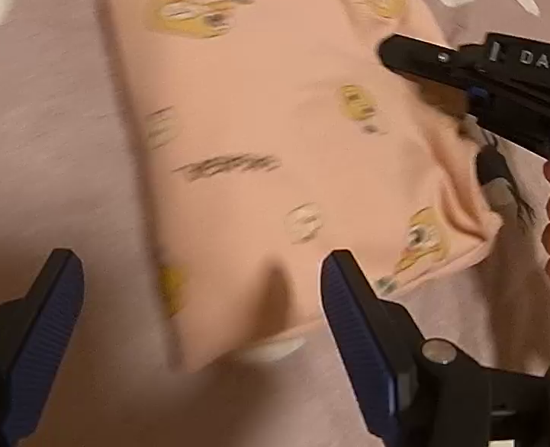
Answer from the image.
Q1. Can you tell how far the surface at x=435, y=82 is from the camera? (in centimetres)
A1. I'd estimate 23.2 cm.

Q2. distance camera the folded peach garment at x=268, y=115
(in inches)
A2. Maybe 6.8 in.

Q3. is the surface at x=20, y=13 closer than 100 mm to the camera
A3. nope

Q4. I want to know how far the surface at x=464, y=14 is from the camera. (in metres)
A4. Its depth is about 0.347 m.

